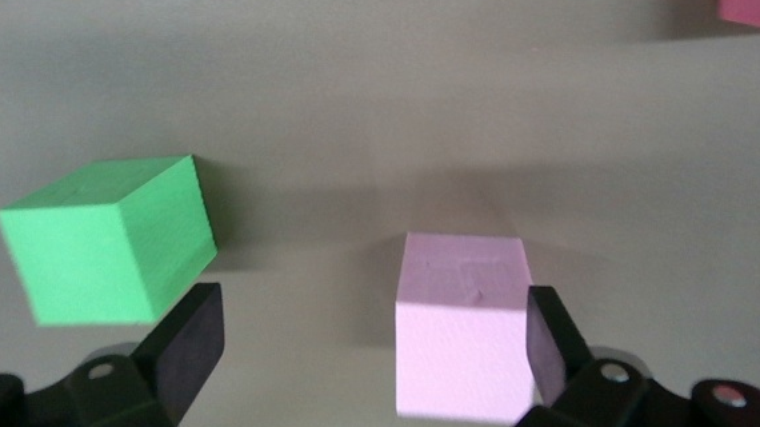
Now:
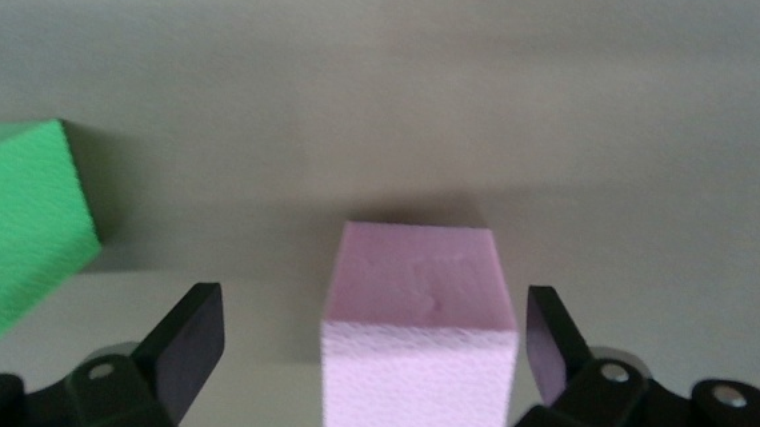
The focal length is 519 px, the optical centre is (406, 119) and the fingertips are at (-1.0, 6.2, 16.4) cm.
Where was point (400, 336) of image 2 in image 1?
[454, 317]
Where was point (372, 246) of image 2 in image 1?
[429, 249]
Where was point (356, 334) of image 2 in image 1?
[420, 314]
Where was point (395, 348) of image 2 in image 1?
[450, 326]
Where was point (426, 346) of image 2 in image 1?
[473, 324]
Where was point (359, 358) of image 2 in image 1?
[423, 332]
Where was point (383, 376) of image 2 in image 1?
[441, 348]
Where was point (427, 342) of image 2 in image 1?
[474, 321]
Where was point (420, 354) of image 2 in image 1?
[469, 329]
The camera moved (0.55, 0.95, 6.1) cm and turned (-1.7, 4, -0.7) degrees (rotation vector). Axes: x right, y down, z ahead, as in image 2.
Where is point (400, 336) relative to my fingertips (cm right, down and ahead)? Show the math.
Match in image 1: (454, 317)
Lens distortion: small
With the camera's turn undone = (454, 317) rotated by (1.7, -4, 0.7) degrees = (415, 299)
Disparity in y = 299 - 336 = -37 px
Pixels from centre = 299 - 119 = 180 px
Depth = (focal length * move down - pixels from centre * move ahead) / disparity = (519 * 0.95 - 180 * 6.1) / (-37) = (493.05 - 1098) / (-37) = -604.95 / (-37) = 16.4 cm
Right of the camera = (x - centre x) * depth / focal length = (400 - 406) * 16.4 / 519 = -0.2 cm
Down from the camera = (y - centre y) * depth / focal length = (336 - 119) * 16.4 / 519 = 6.9 cm
From the fingertips = (right, down, depth) - fingertips = (-0.2, 6.9, 16.4) - (-1.0, 6.2, 16.4) = (0.8, 0.7, 0.0) cm
Would the fingertips close on that exact spot? yes
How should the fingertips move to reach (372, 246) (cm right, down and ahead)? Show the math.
Match in image 1: (429, 249)
Lens distortion: small
With the camera's turn undone = (429, 249) rotated by (1.7, -4, 0.7) degrees = (391, 233)
Disparity in x = 391 - 372 = 19 px
Pixels from centre = 391 - 406 = -15 px
Depth = (focal length * move right - pixels from centre * move ahead) / disparity = (519 * 0.55 - (-15) * 6.1) / 19 = (285.45 - (-91.5)) / 19 = 376.95 / 19 = 19.8 cm
Right of the camera = (x - centre x) * depth / focal length = (372 - 406) * 19.8 / 519 = -1.3 cm
Down from the camera = (y - centre y) * depth / focal length = (246 - 119) * 19.8 / 519 = 4.8 cm
From the fingertips = (right, down, depth) - fingertips = (-1.3, 4.8, 19.8) - (-1.0, 6.2, 16.4) = (-0.3, -1.4, 3.4) cm
Would the fingertips close on that exact spot? no
